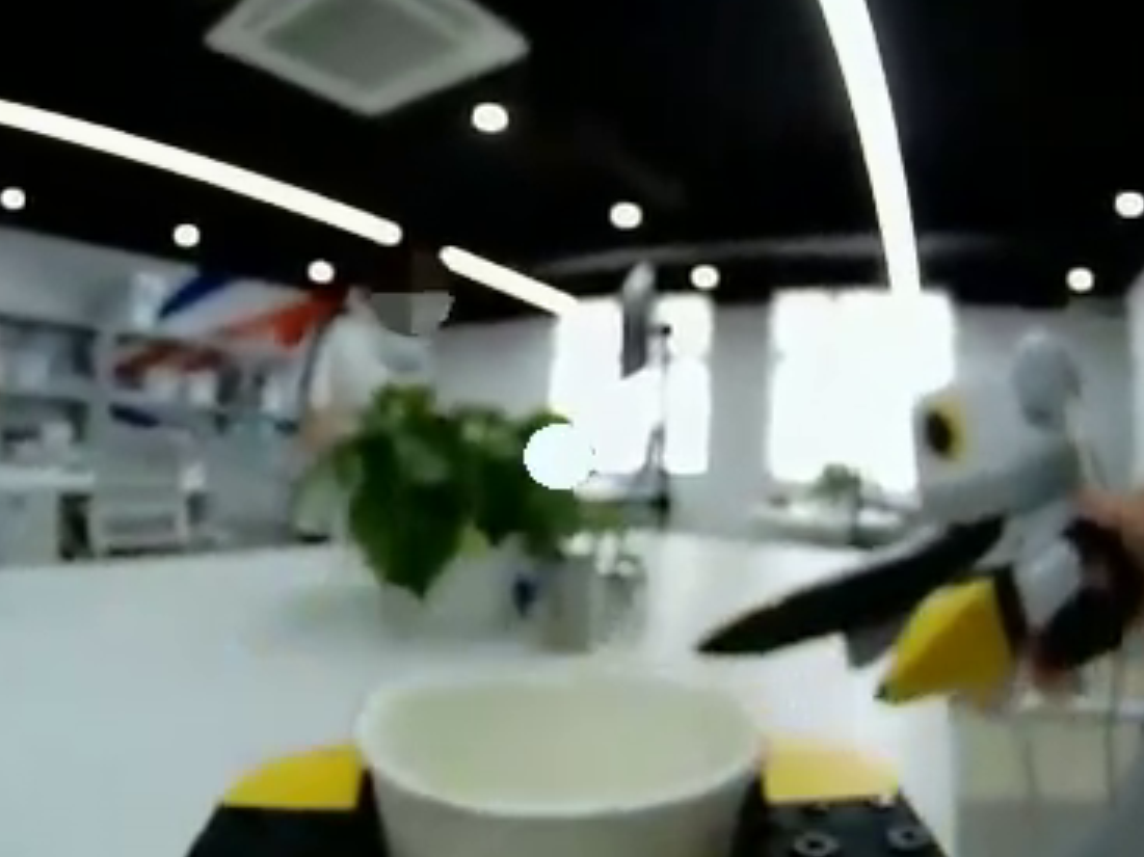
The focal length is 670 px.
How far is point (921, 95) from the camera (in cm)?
253.6
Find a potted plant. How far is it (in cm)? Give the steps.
Location: (450, 521)
Edge pixels: (374, 575), (528, 416)
Size in the image = √((528 - 374)² + (575 - 416)²) = 221 px
True size ≈ 26.3 cm
Distance from the camera = focal length · true size / size in the image = 670 · 26.3 / 221 = 79.7 cm
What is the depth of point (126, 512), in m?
2.416
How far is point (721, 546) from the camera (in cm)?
174.5
